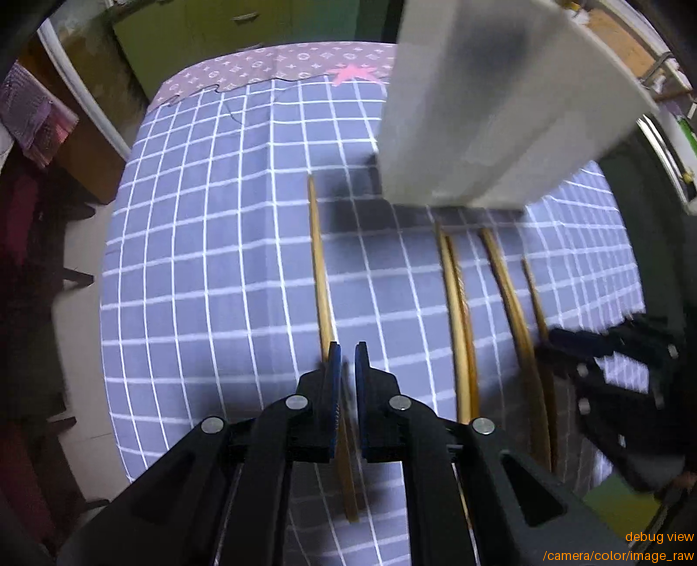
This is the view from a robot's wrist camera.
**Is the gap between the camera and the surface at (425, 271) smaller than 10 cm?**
no

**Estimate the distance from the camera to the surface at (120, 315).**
about 14.4 cm

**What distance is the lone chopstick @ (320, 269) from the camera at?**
about 16.4 cm

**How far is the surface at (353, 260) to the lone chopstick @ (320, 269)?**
about 2.1 cm

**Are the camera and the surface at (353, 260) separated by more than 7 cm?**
yes

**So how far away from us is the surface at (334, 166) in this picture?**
about 18.2 cm

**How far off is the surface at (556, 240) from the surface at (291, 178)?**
about 23.4 cm

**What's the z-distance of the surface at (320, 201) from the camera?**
about 17.5 cm

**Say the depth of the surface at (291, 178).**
about 17.7 cm

